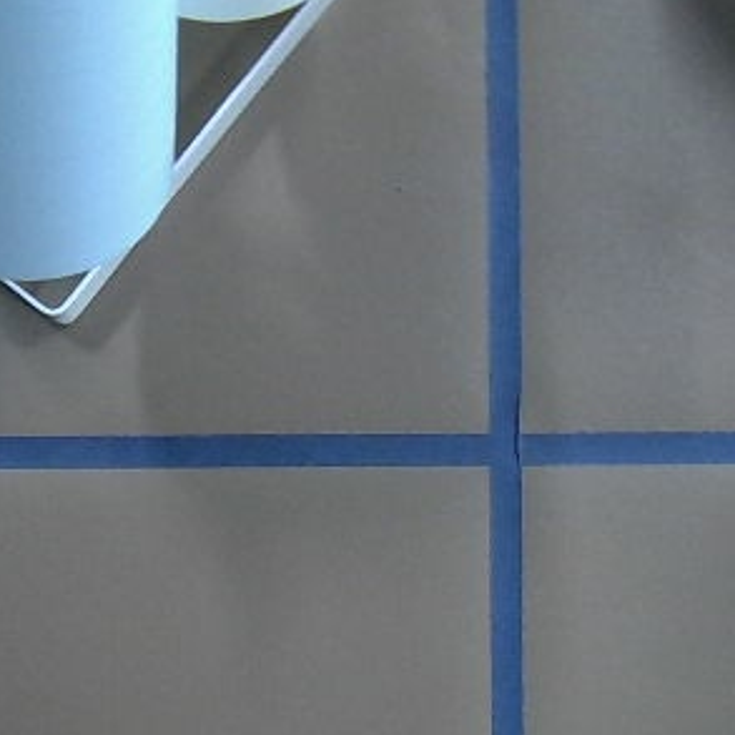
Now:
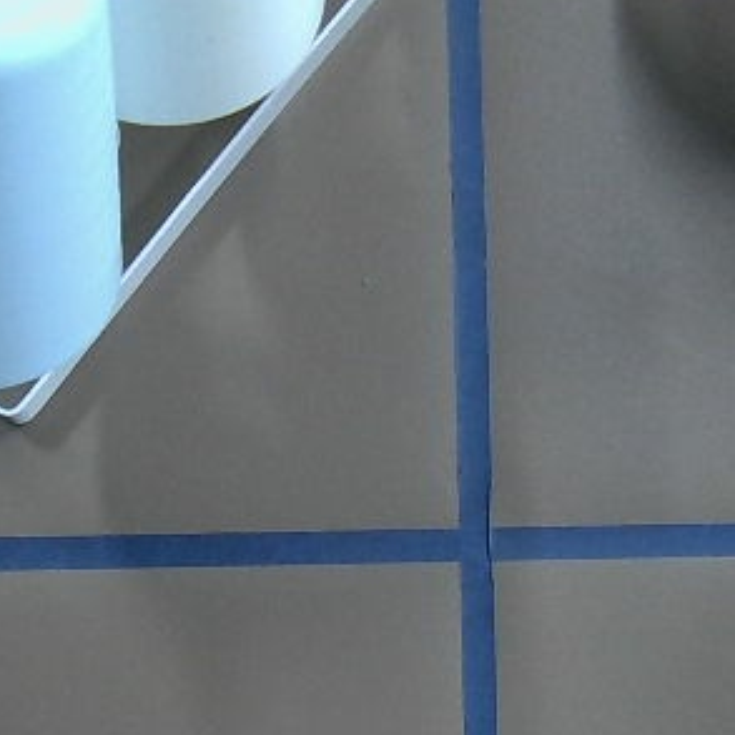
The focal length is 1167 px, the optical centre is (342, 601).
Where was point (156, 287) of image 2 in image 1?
[198, 187]
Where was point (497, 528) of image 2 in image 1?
[527, 433]
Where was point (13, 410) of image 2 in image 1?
[58, 309]
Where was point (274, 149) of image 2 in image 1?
[314, 54]
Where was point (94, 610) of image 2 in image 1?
[134, 508]
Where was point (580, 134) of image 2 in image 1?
[616, 44]
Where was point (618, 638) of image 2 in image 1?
[641, 542]
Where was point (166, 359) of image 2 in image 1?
[206, 263]
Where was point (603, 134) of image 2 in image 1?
[638, 45]
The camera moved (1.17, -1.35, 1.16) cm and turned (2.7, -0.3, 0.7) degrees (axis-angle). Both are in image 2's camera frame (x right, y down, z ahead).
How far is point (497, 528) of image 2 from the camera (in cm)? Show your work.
Same point in image 1: (527, 433)
Lens distortion: small
Without the rotation = (527, 433) rotated by (-2.7, 0.3, -0.7) degrees = (530, 486)
Parallax in y = 486 - 528 = -42 px
Pixels from centre = 486 - 601 = -115 px
Depth = (focal length * move down - pixels from centre * move ahead) / parallax = (1167 * (-1.35) - (-115) * 1.16) / (-42) = (-1575.45 - (-133.4)) / (-42) = -1442.05 / (-42) = 34.3 cm
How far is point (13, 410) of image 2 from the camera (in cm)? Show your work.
Same point in image 1: (58, 309)
Lens distortion: small
Without the rotation = (58, 309) rotated by (-2.7, 0.3, -0.7) degrees = (64, 371)
Parallax in x = 64 - 13 = 51 px
Pixels from centre = 64 - 342 = -278 px
Depth = (focal length * move right - pixels from centre * move ahead) / parallax = (1167 * 1.17 - (-278) * 1.16) / 51 = (1365.39 - (-322.48)) / 51 = 1687.87 / 51 = 33.1 cm
